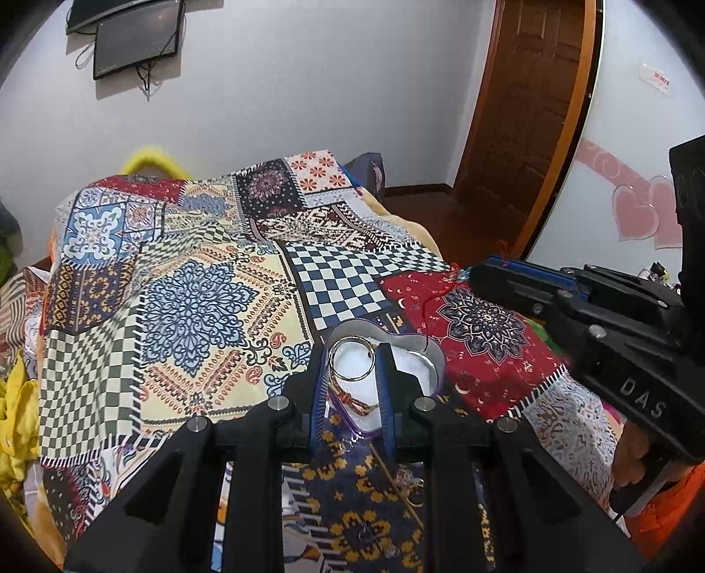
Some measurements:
**Question:** From the camera's viewpoint, is the point at (228, 381) closer in than the point at (506, 246)? Reply YES or NO.
**Answer:** YES.

**Question:** From the camera's viewpoint, is the point at (372, 359) closer in than the point at (471, 102)? Reply YES or NO.
**Answer:** YES.

**Question:** From the camera's viewpoint, is the point at (178, 257) closer in than the point at (180, 209)? Reply YES or NO.
**Answer:** YES.

**Question:** Say the depth of the point at (533, 288). (in centimetres)
**Answer:** About 9.4 centimeters.

**Question:** Estimate the true distance between the point at (533, 288) and the point at (228, 381). (in centimetres)
**Answer:** About 21.9 centimeters.

**Question:** What distance is there between the point at (506, 246) and the point at (180, 209)? (in centimetres)
**Answer:** About 182.1 centimeters.

